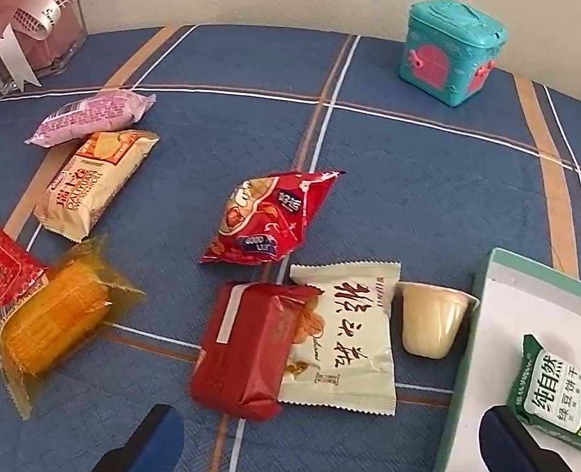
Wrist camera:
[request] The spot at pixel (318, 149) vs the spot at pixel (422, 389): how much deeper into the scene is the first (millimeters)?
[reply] Around 99 millimeters deeper.
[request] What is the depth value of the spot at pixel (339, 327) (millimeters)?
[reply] Roughly 200 millimeters.
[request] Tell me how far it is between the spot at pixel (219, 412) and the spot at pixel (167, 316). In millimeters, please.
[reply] They're about 66 millimeters apart.
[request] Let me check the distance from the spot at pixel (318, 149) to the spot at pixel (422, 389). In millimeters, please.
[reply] ~188 millimeters
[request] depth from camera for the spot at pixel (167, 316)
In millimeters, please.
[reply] I'd say 224 millimeters.
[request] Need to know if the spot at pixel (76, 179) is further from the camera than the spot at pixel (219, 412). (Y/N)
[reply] Y.
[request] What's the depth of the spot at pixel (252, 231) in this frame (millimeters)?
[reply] The spot at pixel (252, 231) sits about 205 millimeters away.
